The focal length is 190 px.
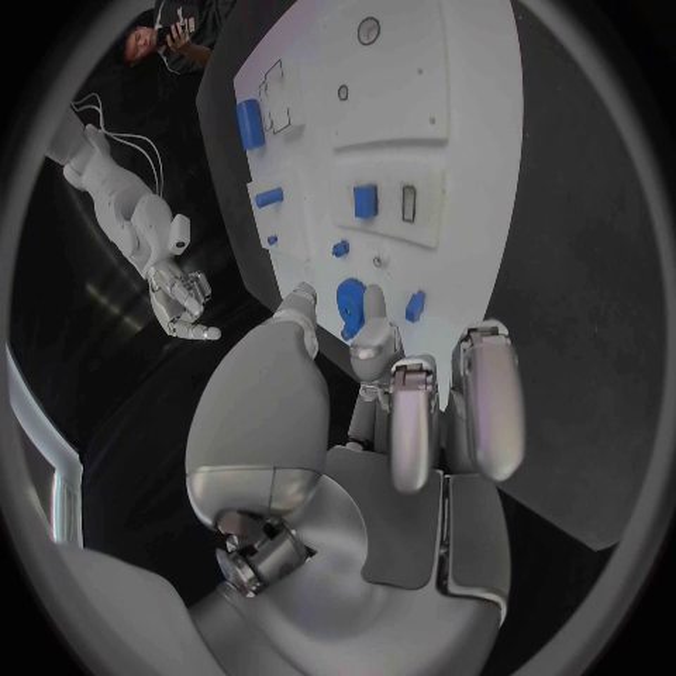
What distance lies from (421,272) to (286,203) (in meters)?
0.190

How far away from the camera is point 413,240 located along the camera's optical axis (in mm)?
145

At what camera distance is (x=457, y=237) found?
0.123m

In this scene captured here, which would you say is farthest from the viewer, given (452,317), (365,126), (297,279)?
(297,279)

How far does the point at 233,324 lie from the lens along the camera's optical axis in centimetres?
104.4

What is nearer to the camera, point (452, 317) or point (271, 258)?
point (452, 317)

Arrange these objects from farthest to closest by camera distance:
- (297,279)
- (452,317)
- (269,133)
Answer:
(297,279)
(269,133)
(452,317)

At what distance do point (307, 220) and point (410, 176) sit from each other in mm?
153

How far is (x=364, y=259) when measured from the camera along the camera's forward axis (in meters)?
0.207

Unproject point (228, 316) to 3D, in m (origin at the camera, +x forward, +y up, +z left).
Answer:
(1.083, 0.116, 0.693)

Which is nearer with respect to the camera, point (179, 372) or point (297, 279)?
point (297, 279)

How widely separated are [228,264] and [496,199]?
1207 millimetres

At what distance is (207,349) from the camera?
0.929 meters

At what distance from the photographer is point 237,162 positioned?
29.4cm

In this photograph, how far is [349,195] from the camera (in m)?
0.165

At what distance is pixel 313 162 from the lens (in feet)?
0.598

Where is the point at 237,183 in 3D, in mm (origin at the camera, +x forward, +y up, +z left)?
(331, 270, 223)

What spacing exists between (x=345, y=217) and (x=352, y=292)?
69 millimetres

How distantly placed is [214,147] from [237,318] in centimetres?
84.4

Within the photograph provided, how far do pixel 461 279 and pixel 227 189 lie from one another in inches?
20.36

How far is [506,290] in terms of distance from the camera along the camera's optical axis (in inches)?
4.42

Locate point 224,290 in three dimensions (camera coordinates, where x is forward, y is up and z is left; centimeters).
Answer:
(104.5, 23.8, 70.8)

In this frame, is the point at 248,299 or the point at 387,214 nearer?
the point at 387,214
